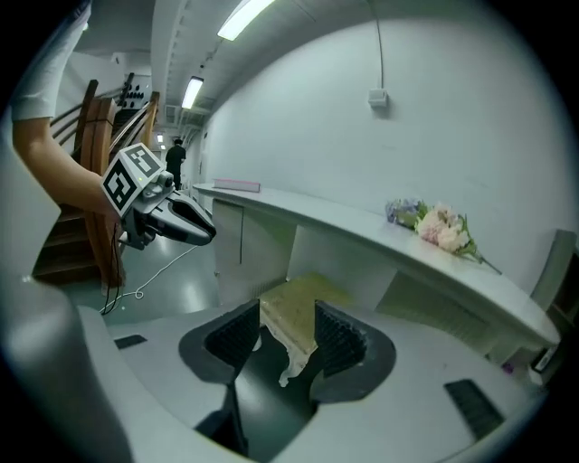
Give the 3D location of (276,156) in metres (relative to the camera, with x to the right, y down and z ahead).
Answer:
(-0.103, -0.575, 0.948)

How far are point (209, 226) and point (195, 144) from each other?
16.004 ft

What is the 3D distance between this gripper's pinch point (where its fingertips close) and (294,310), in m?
0.373

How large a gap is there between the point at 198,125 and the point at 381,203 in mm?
4643

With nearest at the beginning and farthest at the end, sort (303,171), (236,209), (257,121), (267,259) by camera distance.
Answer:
(236,209), (267,259), (303,171), (257,121)

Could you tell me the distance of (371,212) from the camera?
0.558m

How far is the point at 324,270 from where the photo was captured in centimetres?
79.4

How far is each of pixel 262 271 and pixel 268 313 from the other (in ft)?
0.592

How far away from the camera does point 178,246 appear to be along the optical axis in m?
1.278

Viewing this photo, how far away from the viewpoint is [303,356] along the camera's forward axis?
313 mm

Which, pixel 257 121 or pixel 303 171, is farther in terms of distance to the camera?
pixel 257 121

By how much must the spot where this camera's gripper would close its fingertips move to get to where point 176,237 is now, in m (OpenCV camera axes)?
(-0.180, -0.046, 0.082)

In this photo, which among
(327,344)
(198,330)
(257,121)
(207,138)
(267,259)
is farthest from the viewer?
(207,138)

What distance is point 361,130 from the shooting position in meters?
0.525

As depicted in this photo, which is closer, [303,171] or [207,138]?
[303,171]

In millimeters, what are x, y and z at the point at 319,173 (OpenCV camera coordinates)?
(167, -338, 724)

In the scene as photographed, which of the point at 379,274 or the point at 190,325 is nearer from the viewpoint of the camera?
the point at 190,325

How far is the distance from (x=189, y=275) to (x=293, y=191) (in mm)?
1057

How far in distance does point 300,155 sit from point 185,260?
132.5 cm

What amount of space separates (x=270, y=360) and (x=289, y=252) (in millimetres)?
536

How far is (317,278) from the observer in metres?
0.610

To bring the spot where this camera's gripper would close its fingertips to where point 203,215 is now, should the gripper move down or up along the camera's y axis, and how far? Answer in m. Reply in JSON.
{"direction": "up", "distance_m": 0.087}

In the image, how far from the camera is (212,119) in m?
2.112

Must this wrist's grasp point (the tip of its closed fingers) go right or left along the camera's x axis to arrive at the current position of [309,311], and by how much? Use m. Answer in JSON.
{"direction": "right", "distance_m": 0.074}

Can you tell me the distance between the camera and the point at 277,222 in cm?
48.5

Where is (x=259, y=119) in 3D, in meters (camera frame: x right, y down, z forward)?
(-0.287, -1.057, 1.044)

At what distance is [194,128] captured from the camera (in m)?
2.854
